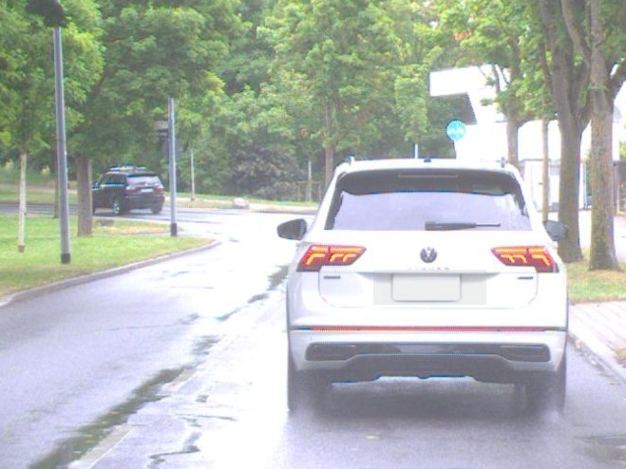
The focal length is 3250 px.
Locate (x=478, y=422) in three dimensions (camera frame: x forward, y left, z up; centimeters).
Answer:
(1982, -101, -114)

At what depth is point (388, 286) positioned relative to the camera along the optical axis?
1991cm

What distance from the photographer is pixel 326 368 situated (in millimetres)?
20031

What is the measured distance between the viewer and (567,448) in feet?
59.7

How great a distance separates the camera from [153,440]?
19.0m

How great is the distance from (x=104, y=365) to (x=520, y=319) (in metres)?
7.12

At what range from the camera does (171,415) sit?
20.8 m

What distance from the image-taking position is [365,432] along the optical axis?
1980cm

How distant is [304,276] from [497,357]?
4.20 feet

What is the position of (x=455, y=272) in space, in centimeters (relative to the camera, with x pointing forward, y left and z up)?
(1984, -87, -23)

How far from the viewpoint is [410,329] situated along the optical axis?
19.8 metres

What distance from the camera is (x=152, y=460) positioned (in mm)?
17515

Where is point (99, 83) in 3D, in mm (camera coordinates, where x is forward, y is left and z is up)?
(68521, 4488, 3163)

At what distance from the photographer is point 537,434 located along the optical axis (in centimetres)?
1950
